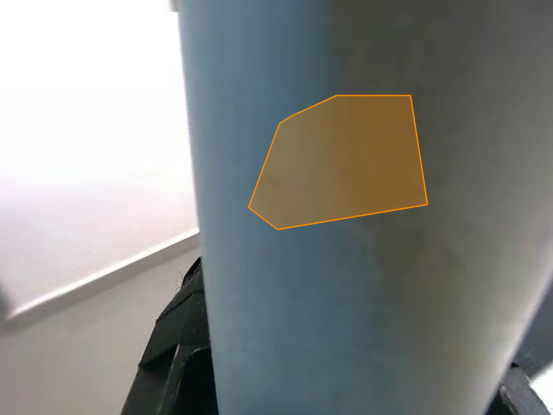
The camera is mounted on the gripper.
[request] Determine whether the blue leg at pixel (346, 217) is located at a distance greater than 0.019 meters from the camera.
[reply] yes
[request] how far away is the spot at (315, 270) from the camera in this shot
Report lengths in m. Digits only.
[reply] 0.049
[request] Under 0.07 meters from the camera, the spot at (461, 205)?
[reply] yes
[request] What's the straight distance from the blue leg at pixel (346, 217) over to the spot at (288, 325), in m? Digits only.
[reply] 0.020
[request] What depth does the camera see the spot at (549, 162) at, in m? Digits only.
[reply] 0.045
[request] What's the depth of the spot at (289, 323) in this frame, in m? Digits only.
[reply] 0.054
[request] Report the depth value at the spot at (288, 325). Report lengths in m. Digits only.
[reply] 0.054
